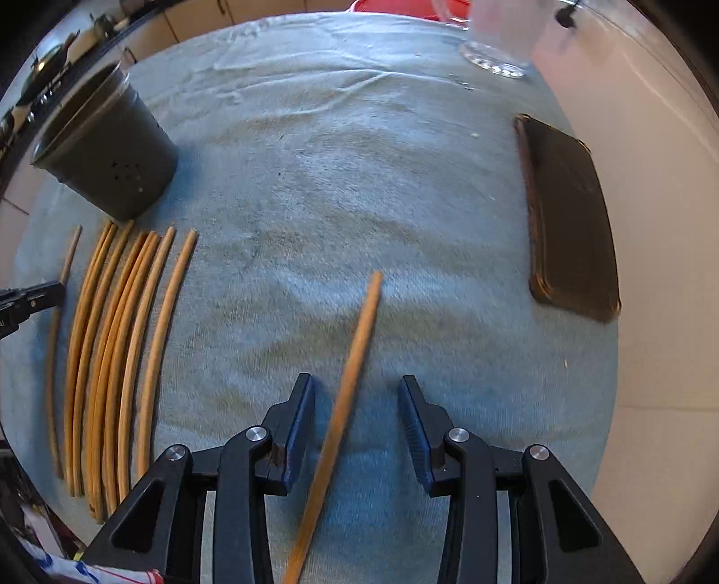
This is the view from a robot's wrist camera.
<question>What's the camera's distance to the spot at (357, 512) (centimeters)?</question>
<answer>11.3 centimeters.</answer>
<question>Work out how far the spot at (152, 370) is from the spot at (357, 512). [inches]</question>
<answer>5.4 inches.</answer>
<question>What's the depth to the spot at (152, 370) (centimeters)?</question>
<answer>12.4 centimeters.</answer>
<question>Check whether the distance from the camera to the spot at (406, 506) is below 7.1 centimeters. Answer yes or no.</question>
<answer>No.</answer>
